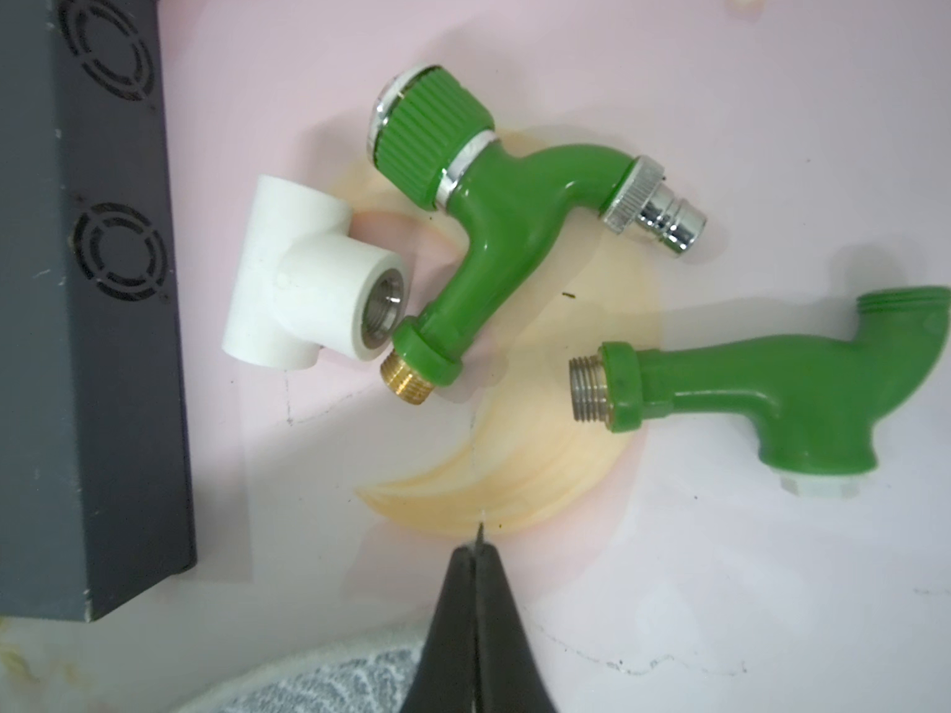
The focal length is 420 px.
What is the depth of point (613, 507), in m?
0.151
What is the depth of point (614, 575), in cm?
15.1
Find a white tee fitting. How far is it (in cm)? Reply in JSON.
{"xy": [301, 279], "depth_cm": 13.6}
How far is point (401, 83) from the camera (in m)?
0.129
